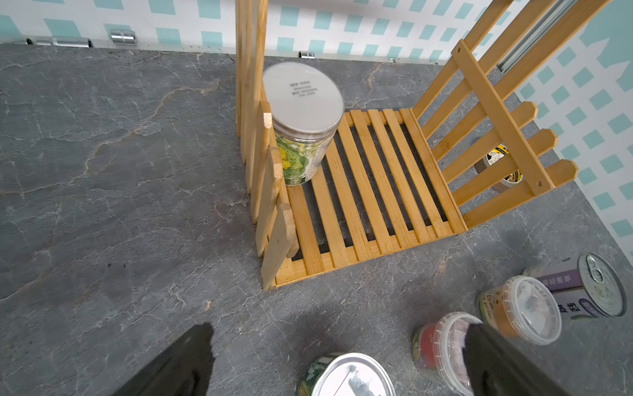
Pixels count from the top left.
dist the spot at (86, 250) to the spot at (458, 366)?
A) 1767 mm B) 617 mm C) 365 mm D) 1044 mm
C
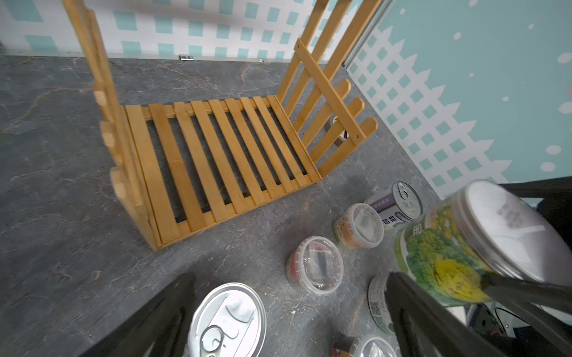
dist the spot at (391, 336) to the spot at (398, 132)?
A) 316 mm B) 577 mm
B
